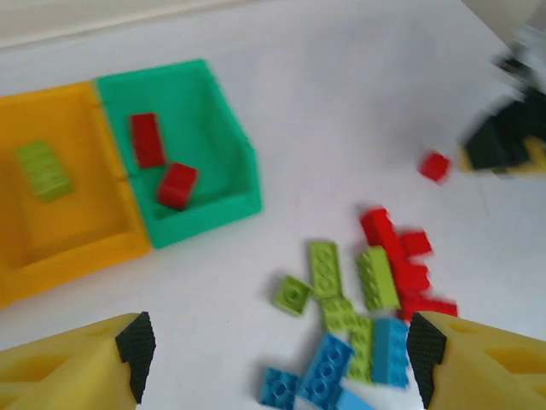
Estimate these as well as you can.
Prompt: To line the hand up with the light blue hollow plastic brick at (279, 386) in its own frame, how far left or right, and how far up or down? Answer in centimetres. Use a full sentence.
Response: The sideways and vertical offset from the gripper's axis to the light blue hollow plastic brick at (279, 386) is 0.3 centimetres to the right and 20.8 centimetres down.

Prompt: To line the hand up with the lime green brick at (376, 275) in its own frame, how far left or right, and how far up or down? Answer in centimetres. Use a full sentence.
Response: Aligning the claw with the lime green brick at (376, 275) in the end effector's frame takes 10.6 centimetres to the right and 14.9 centimetres down.

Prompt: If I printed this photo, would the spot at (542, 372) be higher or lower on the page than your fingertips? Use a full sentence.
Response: The spot at (542, 372) is lower in the photo.

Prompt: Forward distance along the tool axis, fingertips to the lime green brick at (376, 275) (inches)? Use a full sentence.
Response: Along the tool axis, the lime green brick at (376, 275) sits beyond the tool tip by 8.6 inches.

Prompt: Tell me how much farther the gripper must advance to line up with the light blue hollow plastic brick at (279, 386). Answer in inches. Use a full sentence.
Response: Projected onto the approach axis, the distance from the fingertips to the light blue hollow plastic brick at (279, 386) comes to 5.2 inches.

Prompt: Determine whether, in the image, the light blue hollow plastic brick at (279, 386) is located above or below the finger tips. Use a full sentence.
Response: The light blue hollow plastic brick at (279, 386) appears below the finger tips in the image.

